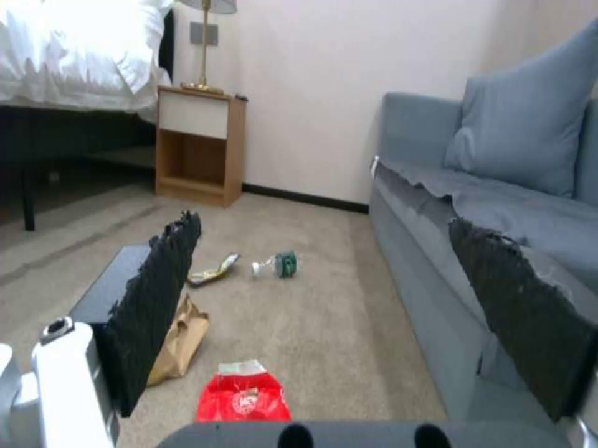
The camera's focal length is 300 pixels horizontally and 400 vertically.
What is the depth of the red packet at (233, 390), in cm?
52.2
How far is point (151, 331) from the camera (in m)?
0.08
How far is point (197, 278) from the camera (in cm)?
93.1
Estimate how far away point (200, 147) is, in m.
1.89
